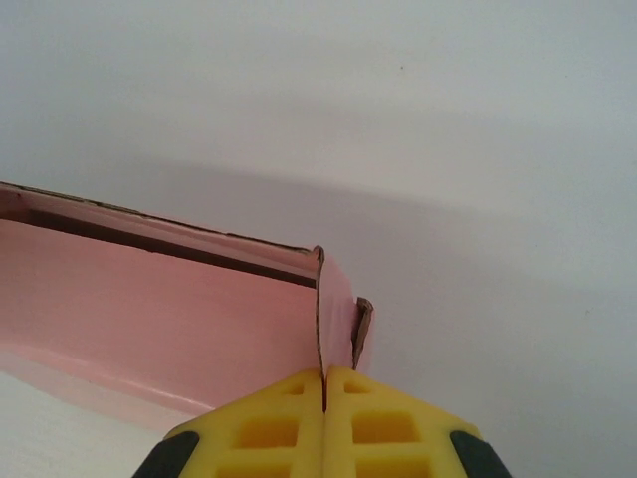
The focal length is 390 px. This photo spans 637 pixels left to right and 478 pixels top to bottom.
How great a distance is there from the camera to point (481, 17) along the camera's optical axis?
29.9 centimetres

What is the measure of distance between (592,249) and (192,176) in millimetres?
244

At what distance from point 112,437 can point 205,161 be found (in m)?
0.173

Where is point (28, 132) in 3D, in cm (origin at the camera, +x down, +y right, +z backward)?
(-8.6, -23.6, -31.1)

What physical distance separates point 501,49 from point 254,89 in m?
0.184

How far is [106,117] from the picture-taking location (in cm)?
30.7

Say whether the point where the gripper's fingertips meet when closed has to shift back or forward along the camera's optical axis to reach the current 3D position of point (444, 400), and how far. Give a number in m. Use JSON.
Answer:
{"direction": "forward", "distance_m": 0.087}

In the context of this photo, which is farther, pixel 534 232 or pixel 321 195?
pixel 321 195

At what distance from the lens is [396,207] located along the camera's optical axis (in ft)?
0.761

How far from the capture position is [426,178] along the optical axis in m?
0.238

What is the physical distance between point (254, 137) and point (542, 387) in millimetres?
226

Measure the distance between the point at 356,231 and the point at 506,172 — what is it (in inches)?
3.82

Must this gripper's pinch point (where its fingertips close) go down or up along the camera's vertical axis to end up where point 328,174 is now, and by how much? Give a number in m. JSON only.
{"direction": "up", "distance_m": 0.077}

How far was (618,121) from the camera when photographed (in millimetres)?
238

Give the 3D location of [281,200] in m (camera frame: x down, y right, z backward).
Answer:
(-0.024, -0.024, -0.245)

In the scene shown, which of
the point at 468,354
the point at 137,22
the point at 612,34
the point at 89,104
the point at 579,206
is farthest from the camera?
the point at 137,22

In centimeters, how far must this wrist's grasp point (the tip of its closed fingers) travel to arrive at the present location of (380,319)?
11.3

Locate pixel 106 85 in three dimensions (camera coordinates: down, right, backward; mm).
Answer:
(-130, -180, -326)

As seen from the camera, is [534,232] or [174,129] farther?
[174,129]

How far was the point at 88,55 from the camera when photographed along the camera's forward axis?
35.0cm

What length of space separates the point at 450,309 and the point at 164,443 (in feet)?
0.546

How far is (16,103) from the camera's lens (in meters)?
0.331

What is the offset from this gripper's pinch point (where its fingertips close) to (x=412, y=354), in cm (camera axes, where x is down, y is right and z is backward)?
(2.1, 4.5, -9.8)

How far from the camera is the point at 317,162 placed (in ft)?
0.838

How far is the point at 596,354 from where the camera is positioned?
180 millimetres

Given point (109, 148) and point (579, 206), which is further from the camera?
point (109, 148)

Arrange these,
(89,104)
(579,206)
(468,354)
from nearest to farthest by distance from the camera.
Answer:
1. (468,354)
2. (579,206)
3. (89,104)
